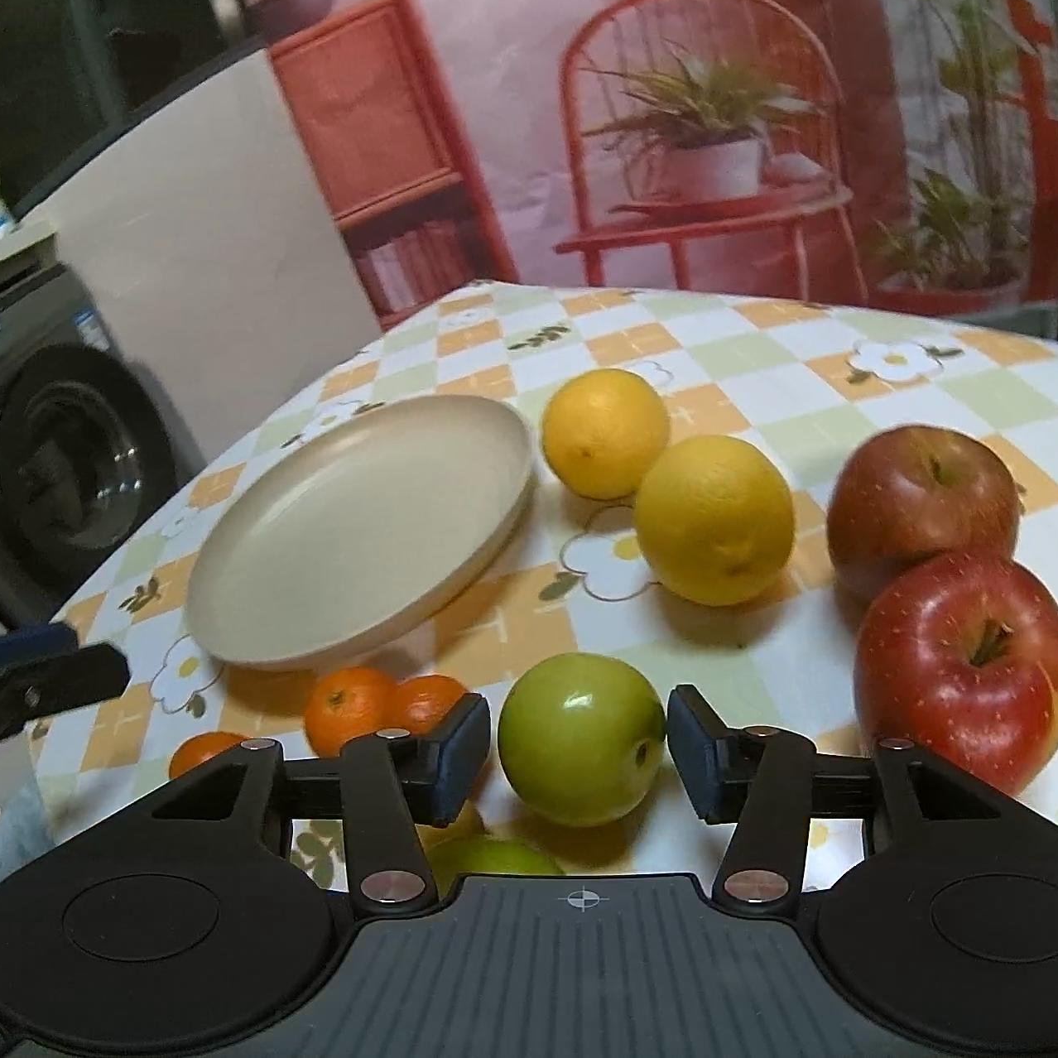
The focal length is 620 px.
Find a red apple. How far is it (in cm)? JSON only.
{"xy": [965, 667], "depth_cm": 11.6}
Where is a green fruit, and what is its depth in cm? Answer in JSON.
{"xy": [584, 719], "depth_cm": 13.2}
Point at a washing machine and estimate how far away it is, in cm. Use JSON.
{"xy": [59, 458], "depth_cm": 91.6}
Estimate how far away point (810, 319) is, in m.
0.37
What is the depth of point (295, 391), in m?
1.16
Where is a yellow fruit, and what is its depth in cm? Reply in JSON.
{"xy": [712, 502], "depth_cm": 18.8}
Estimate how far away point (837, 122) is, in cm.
67.4
